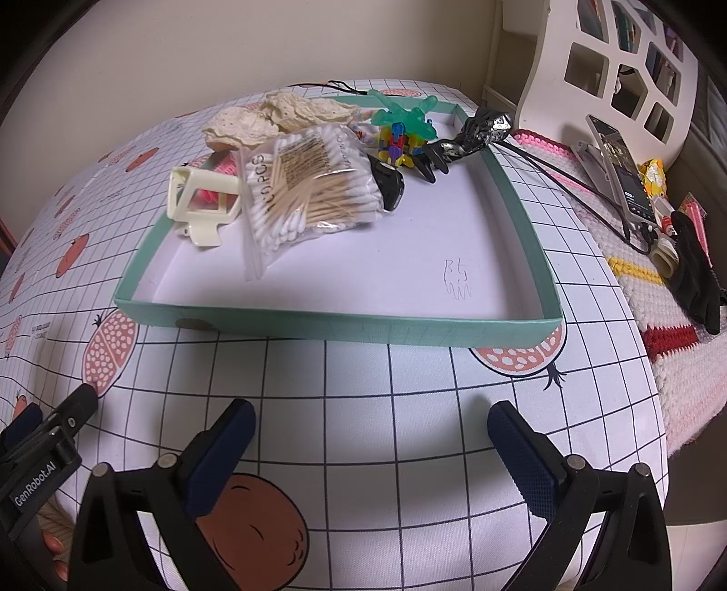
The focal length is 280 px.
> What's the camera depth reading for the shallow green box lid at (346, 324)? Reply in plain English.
The distance between the lens and the shallow green box lid at (346, 324) is 0.111 m.
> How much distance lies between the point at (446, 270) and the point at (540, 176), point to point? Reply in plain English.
Between the point at (446, 270) and the point at (540, 176), the distance is 0.189 m.
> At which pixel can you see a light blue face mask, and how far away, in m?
I can't answer that: there isn't a light blue face mask in the photo.
